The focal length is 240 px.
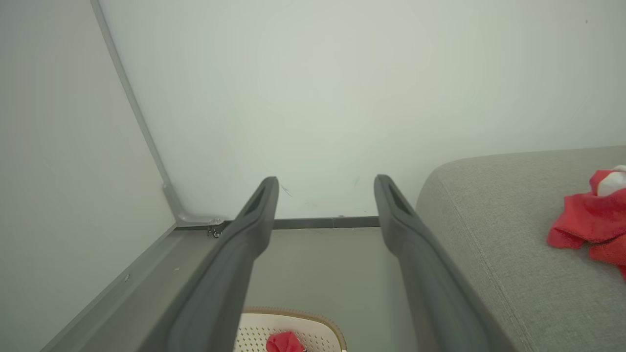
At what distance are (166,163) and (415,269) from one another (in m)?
1.08

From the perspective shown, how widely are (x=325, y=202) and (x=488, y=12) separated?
2.228 ft

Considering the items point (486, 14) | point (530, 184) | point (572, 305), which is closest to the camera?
point (572, 305)

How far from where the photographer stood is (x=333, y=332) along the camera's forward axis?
0.43 meters

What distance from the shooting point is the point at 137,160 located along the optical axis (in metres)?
0.85

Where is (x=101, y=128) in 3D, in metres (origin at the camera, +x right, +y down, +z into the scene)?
(-0.675, -0.209, 0.739)

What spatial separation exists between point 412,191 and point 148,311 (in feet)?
3.02

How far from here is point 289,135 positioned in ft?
2.61

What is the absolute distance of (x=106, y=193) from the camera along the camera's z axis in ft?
2.41

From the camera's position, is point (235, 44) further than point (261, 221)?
Yes

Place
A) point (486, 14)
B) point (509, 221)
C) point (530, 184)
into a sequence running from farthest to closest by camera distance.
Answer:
point (486, 14) → point (530, 184) → point (509, 221)

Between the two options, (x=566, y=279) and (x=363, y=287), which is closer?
(x=566, y=279)

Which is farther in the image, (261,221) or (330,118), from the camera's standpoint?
(330,118)

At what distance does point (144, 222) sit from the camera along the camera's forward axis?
85.4 centimetres

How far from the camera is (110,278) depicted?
0.72 metres

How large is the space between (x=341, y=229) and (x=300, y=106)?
475 mm

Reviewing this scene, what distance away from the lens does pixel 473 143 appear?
0.70 m

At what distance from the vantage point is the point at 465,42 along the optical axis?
58.3 cm

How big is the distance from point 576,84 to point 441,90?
326 millimetres

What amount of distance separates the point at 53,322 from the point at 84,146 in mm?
483

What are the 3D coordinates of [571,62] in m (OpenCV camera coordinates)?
(0.627, -0.322, 0.551)

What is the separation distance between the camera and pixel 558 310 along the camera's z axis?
0.690 ft

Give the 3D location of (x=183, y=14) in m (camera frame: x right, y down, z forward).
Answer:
(-0.387, -0.528, 0.688)
